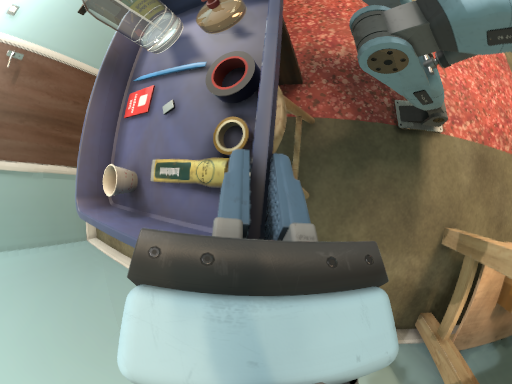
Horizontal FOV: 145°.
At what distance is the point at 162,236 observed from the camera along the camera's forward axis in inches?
2.47

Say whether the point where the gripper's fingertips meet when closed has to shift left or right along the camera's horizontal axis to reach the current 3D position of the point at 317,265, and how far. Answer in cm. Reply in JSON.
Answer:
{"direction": "right", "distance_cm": 2.1}

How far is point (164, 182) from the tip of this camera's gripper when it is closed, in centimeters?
13.3

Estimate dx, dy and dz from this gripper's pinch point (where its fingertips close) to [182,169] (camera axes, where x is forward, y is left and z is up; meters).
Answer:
(0.061, 0.073, 0.011)

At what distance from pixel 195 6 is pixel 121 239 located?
0.343 meters

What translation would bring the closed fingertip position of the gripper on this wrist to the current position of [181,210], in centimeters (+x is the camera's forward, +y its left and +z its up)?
(7.4, 7.9, -3.1)

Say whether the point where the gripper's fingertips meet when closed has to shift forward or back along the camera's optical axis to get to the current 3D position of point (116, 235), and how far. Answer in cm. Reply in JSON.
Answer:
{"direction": "forward", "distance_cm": 3.4}

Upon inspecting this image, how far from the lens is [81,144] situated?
206 mm

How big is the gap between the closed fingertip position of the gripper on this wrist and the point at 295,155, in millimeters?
533

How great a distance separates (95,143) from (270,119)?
10.63 inches

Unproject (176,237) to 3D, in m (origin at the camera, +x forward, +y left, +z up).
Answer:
(0.064, 0.027, -0.015)

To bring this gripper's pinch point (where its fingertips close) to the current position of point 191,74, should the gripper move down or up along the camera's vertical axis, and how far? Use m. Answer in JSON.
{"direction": "up", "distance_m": 0.129}

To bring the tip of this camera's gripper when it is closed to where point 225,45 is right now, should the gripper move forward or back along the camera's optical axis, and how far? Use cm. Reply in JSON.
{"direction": "forward", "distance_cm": 6.0}

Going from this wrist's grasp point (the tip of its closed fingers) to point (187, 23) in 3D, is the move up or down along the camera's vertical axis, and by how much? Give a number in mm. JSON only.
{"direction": "up", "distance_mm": 240}

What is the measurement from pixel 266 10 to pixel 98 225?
32.0cm

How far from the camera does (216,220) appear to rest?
7.8cm

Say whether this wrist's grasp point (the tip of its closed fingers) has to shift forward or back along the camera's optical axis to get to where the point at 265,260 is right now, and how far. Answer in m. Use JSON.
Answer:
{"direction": "back", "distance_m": 0.067}

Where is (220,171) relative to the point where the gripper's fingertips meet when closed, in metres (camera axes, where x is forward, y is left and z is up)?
(0.037, 0.030, 0.006)

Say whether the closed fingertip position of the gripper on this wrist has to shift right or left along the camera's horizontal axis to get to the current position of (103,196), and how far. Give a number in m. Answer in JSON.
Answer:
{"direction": "left", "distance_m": 0.232}

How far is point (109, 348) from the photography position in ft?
1.343
